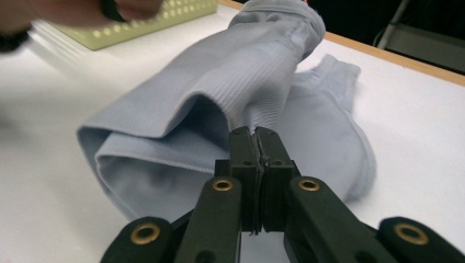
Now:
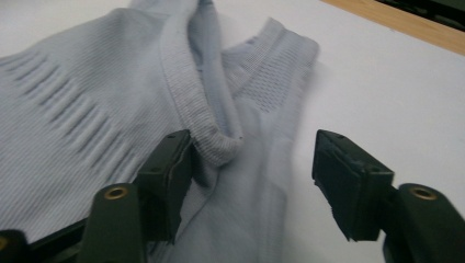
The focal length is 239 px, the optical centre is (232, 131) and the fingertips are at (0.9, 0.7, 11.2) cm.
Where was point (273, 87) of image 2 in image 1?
[336, 86]
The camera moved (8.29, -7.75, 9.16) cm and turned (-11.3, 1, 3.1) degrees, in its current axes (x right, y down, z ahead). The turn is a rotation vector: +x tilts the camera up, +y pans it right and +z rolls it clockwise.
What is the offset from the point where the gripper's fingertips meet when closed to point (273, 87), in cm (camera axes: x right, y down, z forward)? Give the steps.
Match in image 1: (336, 86)
Lens distortion: small
Corrected for the turn = (336, 86) rotated by (11.3, -1, -3.1) degrees = (333, 29)
Parallax in x = 333 - 273 = 60 px
Pixels from centre = 333 - 232 = 101 px
Depth = (focal length * move right - pixels from centre * move ahead) / parallax = (239 * 8.29 - 101 * 9.16) / 60 = (1981.31 - 925.16) / 60 = 1056.15 / 60 = 17.6 cm
Right of the camera = (x - centre x) * depth / focal length = (273 - 232) * 17.6 / 239 = 3.0 cm
Down from the camera = (y - centre y) * depth / focal length = (87 - 131) * 17.6 / 239 = -3.2 cm
From the fingertips = (right, down, depth) - fingertips = (3.0, -3.2, 17.6) - (0.9, 0.7, 11.2) = (2.1, -3.9, 6.4) cm
Between the fingers? no
